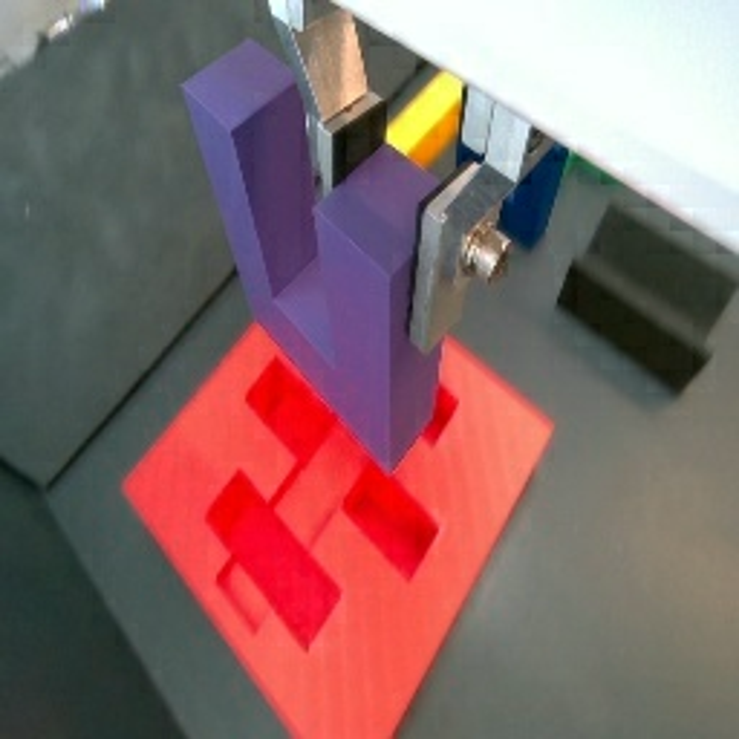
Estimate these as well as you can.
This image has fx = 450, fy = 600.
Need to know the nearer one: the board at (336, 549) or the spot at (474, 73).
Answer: the spot at (474, 73)
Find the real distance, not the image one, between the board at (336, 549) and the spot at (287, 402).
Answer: 12.3cm
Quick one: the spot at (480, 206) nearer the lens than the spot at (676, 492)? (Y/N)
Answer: Y
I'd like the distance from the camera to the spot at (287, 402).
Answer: 39.8cm
